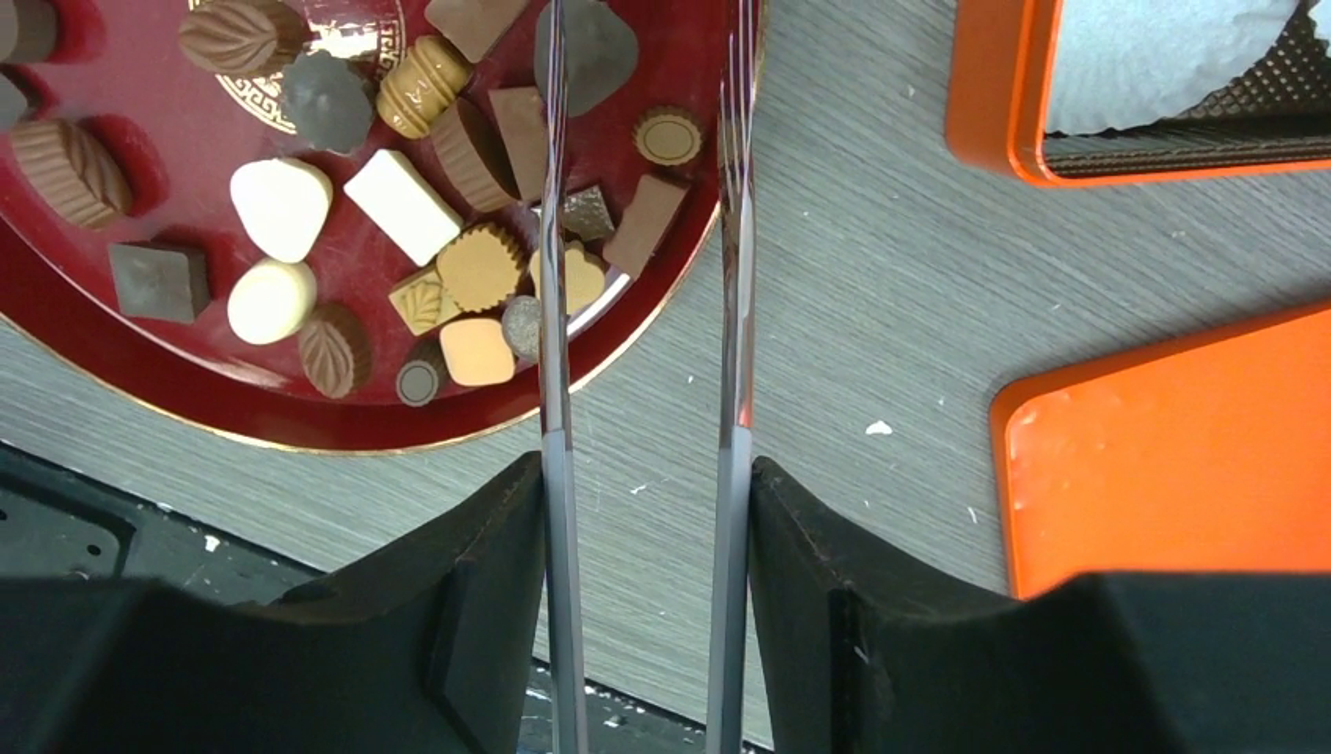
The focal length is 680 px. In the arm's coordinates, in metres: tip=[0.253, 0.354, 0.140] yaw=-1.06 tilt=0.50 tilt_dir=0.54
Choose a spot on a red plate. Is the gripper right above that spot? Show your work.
Red plate: pixel (182, 124)
Going straight down, the gripper lands at: (652, 334)
Offset right in the image: about -0.165 m
Offset up in the image: about 0.070 m
Image right, in the arm's axes = (cos(yaw), sin(yaw)) = (cos(-1.06), sin(-1.06)) = (0.489, -0.872)
Image up, in the arm's axes = (-sin(yaw), cos(yaw)) = (0.872, 0.489)
Move = offset right * image right + offset up * image up = -0.165 * (0.489, -0.872) + 0.070 * (0.872, 0.489) = (-0.020, 0.178) m
Target = tip + move = (0.253, 0.354) + (-0.020, 0.178) = (0.233, 0.532) m
Length of the move = sqrt((-0.020)^2 + 0.178^2) = 0.179 m
Lined up (within 0.02 m)? 0.179 >= 0.02, so no
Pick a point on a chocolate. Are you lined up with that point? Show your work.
Chocolate: pixel (71, 172)
Going straight down, the gripper lands at: (652, 334)
Offset right in the image: about -0.192 m
Offset up in the image: about 0.056 m
Image right, in the arm's axes = (cos(yaw), sin(yaw)) = (cos(-1.06), sin(-1.06)) = (0.489, -0.872)
Image up, in the arm's axes = (-sin(yaw), cos(yaw)) = (0.872, 0.489)
Move = offset right * image right + offset up * image up = -0.192 * (0.489, -0.872) + 0.056 * (0.872, 0.489) = (-0.045, 0.195) m
Target = tip + move = (0.253, 0.354) + (-0.045, 0.195) = (0.208, 0.549) m
Length of the move = sqrt((-0.045)^2 + 0.195^2) = 0.200 m
Lined up (within 0.02 m)? 0.200 >= 0.02, so no
